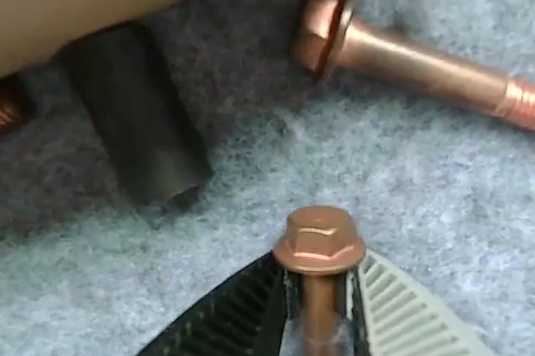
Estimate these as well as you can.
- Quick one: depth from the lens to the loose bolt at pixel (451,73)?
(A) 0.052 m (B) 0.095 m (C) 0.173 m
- B
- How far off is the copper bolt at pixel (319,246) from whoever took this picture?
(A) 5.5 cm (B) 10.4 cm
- B
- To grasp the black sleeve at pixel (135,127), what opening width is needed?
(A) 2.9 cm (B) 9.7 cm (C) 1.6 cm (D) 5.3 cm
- C
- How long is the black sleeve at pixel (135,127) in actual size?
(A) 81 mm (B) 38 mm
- B
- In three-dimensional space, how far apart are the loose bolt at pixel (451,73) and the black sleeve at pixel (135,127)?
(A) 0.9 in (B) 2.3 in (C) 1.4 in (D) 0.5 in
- B
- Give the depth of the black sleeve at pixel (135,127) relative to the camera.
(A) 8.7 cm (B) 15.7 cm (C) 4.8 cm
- A
